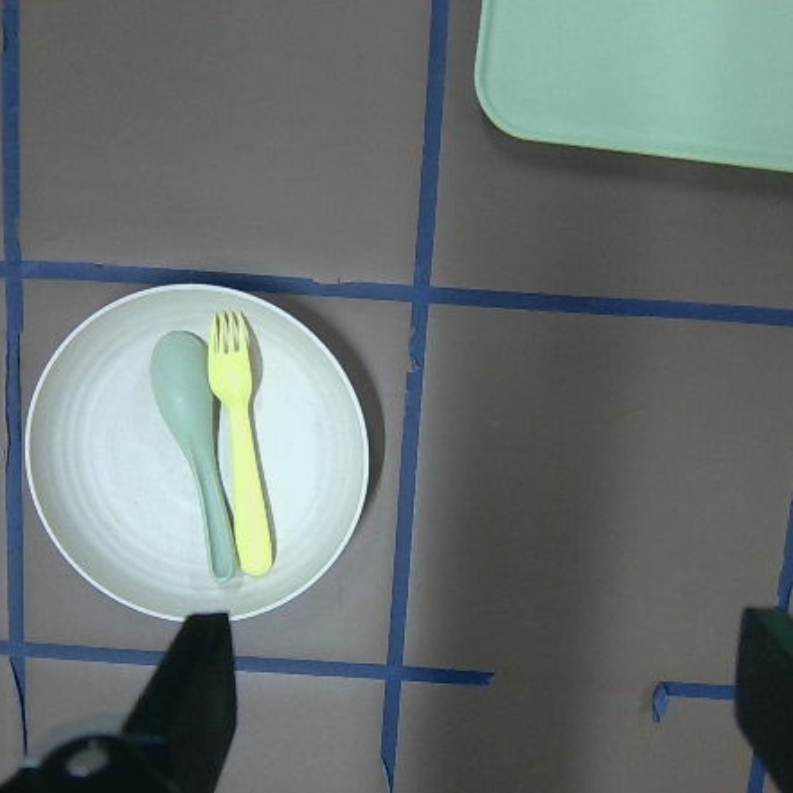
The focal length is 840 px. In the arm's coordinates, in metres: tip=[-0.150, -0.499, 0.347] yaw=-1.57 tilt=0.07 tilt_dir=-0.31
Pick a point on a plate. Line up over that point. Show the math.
Plate: at (110, 481)
Spot straight below the gripper: (443, 412)
Offset right in the image ≈ -0.202 m
Offset up in the image ≈ -0.040 m
Image right, in the arm's axes = (cos(yaw), sin(yaw)) = (cos(-1.57), sin(-1.57)) = (0.001, -1.000)
Image up, in the arm's axes = (-sin(yaw), cos(yaw)) = (1.000, 0.001)
Move = offset right × image right + offset up × image up = -0.202 × (0.001, -1.000) + (-0.040) × (1.000, 0.001) = (-0.040, 0.202) m
Target = tip + move = (-0.150, -0.499) + (-0.040, 0.202) = (-0.190, -0.297) m
Length of the move = √((-0.040)² + 0.202²) = 0.206 m
Already lined up (within 0.02 m)? 0.206 ≥ 0.02, so no
